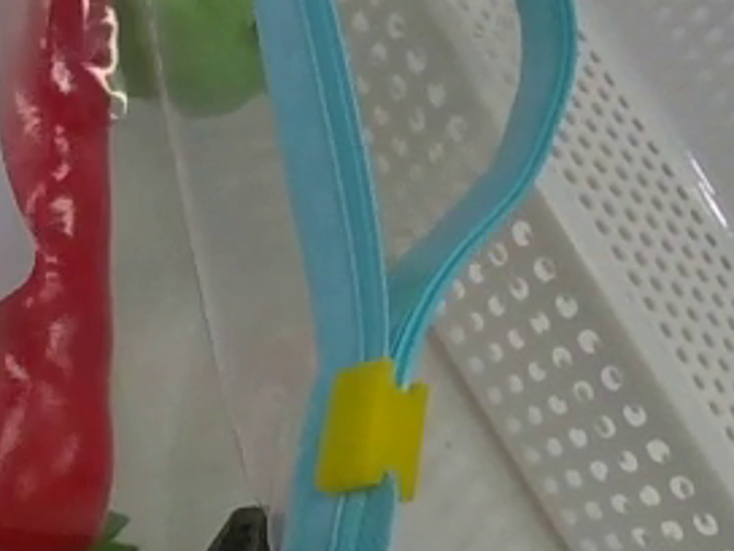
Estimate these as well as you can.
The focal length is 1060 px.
Operator: Report the depth value at the spot at pixel [157, 274].
Robot: 305 mm
Operator: Estimate how far from the lens the spot at pixel [705, 325] is.
Robot: 434 mm
Operator: Is it more than 80 mm from the camera to the spot at pixel [4, 239]? (Y/N)
Robot: Y
Operator: How much depth separates the spot at pixel [63, 106] from the spot at pixel [675, 352]?
Robot: 226 mm
Operator: distance from camera to the spot at pixel [95, 487]?
Robot: 178 mm
Operator: How far back from the lens is the spot at pixel [31, 241]?
Robot: 178 mm
Operator: How far are the spot at pixel [95, 487] and the spot at pixel [31, 241] from each other?
Robot: 43 mm
